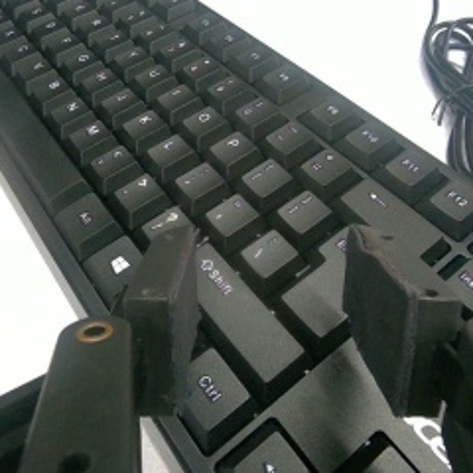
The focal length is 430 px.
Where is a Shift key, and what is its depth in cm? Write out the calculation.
Location: (257, 343)
Endpoints: (216, 342), (261, 302)
Size in the image = sqrt((261 - 216)**2 + (342 - 302)**2) = 60 px
Actual size ~ 1.7 cm
Distance from the camera = focal length * actual size / size in the image = 430 * 1.7 / 60 = 12.2 cm
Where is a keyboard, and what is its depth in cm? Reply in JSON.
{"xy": [154, 125], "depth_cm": 16.8}
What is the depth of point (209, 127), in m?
0.165
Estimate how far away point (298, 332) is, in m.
0.121
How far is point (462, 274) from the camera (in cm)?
12.4
